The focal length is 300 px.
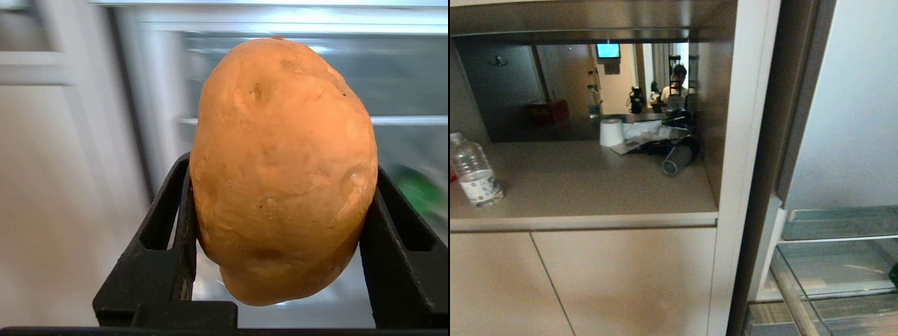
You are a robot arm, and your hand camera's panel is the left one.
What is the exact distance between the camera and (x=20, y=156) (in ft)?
1.685

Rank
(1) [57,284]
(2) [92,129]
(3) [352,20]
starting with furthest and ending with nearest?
(1) [57,284]
(2) [92,129]
(3) [352,20]

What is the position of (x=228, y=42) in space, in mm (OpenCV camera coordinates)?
(8, -170, 411)

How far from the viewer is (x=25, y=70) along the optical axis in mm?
441

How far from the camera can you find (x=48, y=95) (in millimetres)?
458

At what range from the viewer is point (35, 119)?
0.478 meters

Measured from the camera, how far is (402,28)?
36.2 centimetres

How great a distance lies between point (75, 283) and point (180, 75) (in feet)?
1.750

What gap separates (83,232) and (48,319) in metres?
0.314

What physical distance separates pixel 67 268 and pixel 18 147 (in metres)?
0.293

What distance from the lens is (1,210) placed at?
57.5 cm

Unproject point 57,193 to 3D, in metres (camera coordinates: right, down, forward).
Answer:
(-0.289, 0.045, 0.558)

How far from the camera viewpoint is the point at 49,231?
607 millimetres

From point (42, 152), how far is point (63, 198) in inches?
3.80

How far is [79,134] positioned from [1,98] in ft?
0.355

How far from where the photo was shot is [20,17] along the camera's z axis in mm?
538

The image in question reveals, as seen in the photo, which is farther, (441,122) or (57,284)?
(57,284)

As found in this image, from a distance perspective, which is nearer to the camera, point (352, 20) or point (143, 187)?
point (352, 20)

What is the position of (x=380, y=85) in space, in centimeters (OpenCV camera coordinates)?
(25.6, -13.4, 46.9)

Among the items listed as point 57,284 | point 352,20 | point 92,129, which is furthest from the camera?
point 57,284

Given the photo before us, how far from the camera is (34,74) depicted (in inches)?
17.48

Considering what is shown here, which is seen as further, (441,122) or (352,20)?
(441,122)

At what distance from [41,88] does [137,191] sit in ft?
0.702
